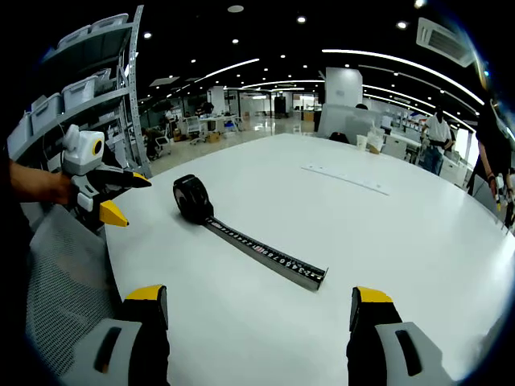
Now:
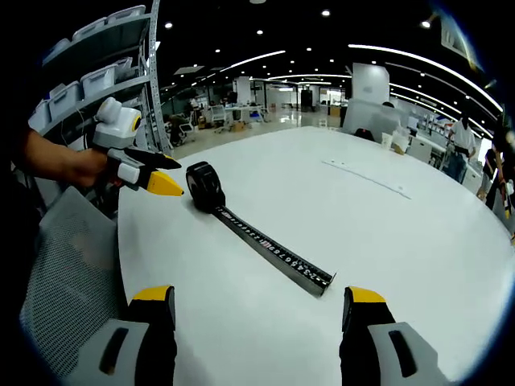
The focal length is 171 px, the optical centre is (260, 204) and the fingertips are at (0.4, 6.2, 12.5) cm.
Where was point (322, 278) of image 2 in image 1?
[316, 274]
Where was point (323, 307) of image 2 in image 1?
[320, 300]
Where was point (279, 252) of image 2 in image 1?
[273, 255]
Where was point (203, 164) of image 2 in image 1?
[190, 177]
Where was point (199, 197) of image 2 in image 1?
[188, 209]
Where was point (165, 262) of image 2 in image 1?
[158, 271]
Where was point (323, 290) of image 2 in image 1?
[319, 285]
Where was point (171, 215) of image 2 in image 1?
[160, 227]
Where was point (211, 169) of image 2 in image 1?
[198, 181]
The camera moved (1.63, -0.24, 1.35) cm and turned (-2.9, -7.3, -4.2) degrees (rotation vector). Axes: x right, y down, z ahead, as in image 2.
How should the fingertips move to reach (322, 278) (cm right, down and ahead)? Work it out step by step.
Match in image 1: (316, 274)
Lens distortion: too large to triangulate
Depth by eye ≈ 17.4 cm
Right of the camera ≈ 7.2 cm
Down from the camera ≈ 8.5 cm
From the fingertips = (right, down, depth) - fingertips = (7.2, 8.5, 17.4) - (0.4, 6.2, 12.5) = (6.8, 2.3, 4.9) cm
Would closing now pinch that exact spot? no
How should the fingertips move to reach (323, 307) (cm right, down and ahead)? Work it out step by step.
Match in image 1: (320, 300)
Lens distortion: too large to triangulate
Depth by eye ≈ 15.9 cm
Right of the camera ≈ 7.2 cm
Down from the camera ≈ 11.7 cm
From the fingertips = (right, down, depth) - fingertips = (7.2, 11.7, 15.9) - (0.4, 6.2, 12.5) = (6.8, 5.5, 3.4) cm
Would closing now pinch that exact spot? no
